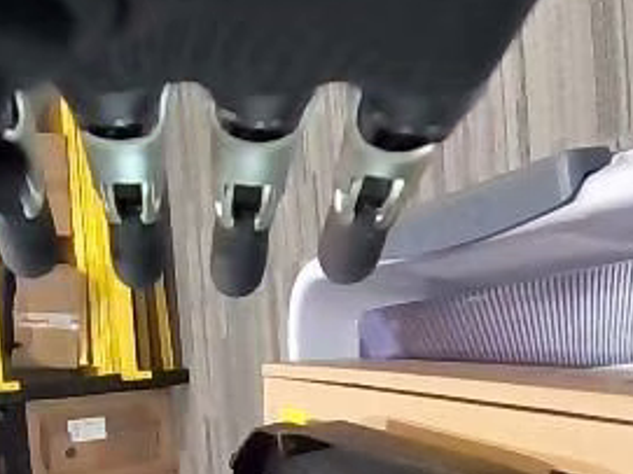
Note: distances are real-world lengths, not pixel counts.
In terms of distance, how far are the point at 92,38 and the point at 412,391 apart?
345mm

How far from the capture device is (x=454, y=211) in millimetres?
442

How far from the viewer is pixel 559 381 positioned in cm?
34.7

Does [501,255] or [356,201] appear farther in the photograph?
[501,255]

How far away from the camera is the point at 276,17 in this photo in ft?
0.287

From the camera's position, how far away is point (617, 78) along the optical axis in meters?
0.939

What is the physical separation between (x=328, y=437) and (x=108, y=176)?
271 mm

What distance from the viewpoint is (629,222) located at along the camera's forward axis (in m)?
0.353

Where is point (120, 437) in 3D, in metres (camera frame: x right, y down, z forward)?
(-0.534, 0.550, 1.949)

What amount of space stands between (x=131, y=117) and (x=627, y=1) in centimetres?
90.2

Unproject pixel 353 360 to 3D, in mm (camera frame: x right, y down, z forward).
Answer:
(25, 81, 497)

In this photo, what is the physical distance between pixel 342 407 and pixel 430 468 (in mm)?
136

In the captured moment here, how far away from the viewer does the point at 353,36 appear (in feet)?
0.309

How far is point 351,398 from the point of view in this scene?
446mm

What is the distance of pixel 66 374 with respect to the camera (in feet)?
6.117

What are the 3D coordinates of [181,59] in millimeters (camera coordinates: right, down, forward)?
(-16, -21, 93)

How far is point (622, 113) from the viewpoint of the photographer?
0.933m

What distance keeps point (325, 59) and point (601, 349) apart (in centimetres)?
31.9
